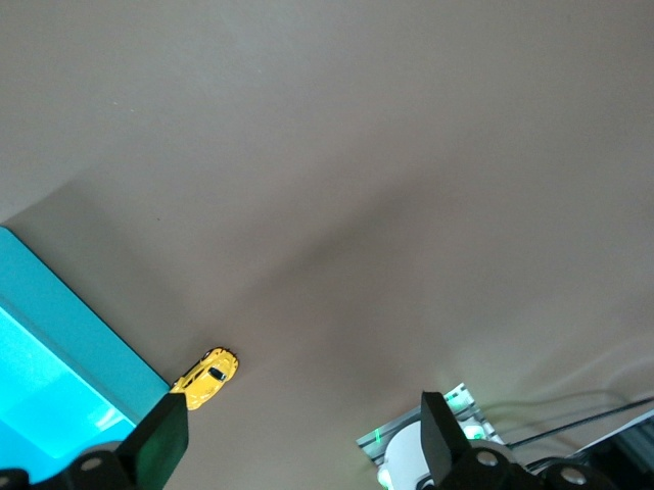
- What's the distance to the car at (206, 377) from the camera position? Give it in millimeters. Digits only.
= 523
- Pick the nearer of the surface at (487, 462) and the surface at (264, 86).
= surface at (487, 462)
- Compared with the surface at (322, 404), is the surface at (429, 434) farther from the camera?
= No.
